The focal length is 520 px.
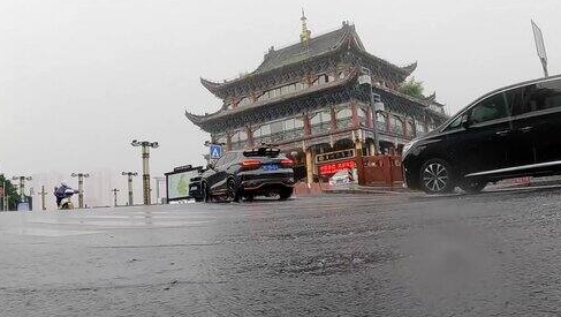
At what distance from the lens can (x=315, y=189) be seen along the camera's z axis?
88.2ft

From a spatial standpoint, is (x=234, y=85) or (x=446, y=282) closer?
(x=446, y=282)

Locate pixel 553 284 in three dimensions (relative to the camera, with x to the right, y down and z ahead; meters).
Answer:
(1.07, 0.49, 2.04)

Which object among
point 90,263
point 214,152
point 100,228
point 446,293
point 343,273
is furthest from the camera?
point 214,152

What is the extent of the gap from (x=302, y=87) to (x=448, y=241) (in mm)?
41217

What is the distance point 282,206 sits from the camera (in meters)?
10.2

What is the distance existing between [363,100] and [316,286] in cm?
3926

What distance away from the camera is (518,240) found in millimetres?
3221

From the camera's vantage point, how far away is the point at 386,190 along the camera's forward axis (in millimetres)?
20551

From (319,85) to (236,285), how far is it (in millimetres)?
38394

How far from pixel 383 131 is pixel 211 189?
28.3m

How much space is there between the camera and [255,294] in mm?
2358

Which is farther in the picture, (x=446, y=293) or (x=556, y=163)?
(x=556, y=163)

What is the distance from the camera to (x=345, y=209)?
25.4 ft

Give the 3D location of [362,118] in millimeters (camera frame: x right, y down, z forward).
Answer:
(6407, -3179, 40172)

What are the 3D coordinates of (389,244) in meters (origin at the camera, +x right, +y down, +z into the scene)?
(0.75, 0.59, 3.55)

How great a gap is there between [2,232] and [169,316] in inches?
225

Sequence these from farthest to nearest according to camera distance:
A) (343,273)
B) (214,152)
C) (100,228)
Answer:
(214,152) > (100,228) > (343,273)

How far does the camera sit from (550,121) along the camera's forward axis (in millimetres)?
8009

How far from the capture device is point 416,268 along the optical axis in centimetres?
266

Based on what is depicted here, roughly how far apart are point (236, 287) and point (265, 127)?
4310cm

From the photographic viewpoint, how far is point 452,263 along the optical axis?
267 centimetres

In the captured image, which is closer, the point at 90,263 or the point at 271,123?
the point at 90,263
